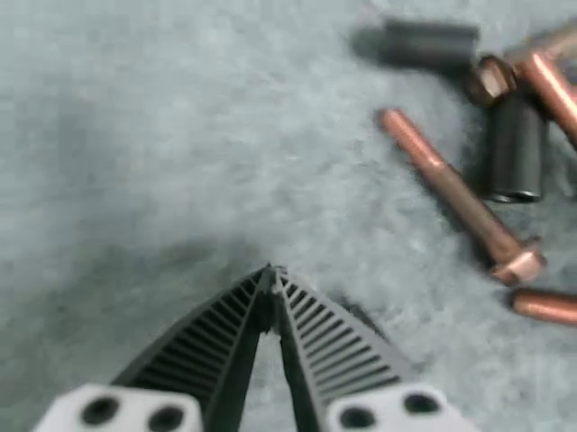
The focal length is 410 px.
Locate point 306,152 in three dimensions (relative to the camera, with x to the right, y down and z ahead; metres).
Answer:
(0.007, -0.026, 0.166)

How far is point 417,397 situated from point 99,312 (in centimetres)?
13.9

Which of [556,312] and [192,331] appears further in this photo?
[556,312]

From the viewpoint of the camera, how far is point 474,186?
15.0 cm

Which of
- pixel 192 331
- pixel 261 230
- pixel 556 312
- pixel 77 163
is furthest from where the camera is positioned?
pixel 77 163

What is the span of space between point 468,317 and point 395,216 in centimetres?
4.3

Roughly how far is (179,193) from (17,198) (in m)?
0.080

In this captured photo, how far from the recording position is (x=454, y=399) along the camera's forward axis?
5.48 inches

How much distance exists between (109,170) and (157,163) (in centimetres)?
2.3

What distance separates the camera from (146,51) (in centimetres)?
19.1

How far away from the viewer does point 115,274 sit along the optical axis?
0.561ft

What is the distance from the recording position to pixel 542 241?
14.3cm

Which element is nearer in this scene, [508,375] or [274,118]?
[508,375]

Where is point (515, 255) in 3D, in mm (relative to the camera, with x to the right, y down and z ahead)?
(72, 12, 130)

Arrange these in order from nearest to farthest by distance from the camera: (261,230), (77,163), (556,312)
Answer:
(556,312), (261,230), (77,163)

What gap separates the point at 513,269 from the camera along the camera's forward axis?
0.129 m

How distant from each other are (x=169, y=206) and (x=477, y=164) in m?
0.124

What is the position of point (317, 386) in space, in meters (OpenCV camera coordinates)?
(0.006, 0.034, 0.081)

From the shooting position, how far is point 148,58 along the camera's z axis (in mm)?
189

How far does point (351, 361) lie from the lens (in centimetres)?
8.8

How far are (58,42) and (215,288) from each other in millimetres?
149

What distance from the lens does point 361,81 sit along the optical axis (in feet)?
0.549

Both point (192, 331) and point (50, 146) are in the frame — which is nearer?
point (192, 331)
